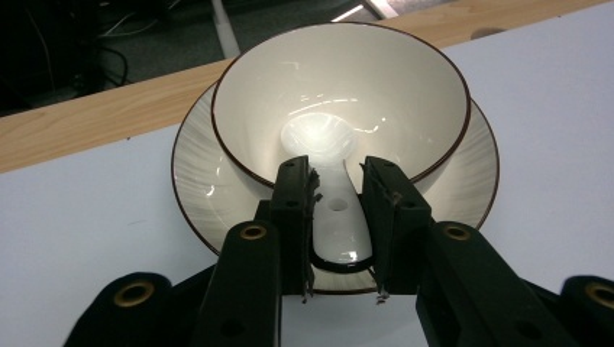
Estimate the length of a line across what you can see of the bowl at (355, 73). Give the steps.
Real size ≈ 11.2 cm
Opposite edges: (212, 107), (469, 107)
Size in pixels = 469 - 212 = 257 px
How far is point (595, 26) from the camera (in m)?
0.280
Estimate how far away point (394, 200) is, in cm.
8.0
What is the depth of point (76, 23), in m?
1.295
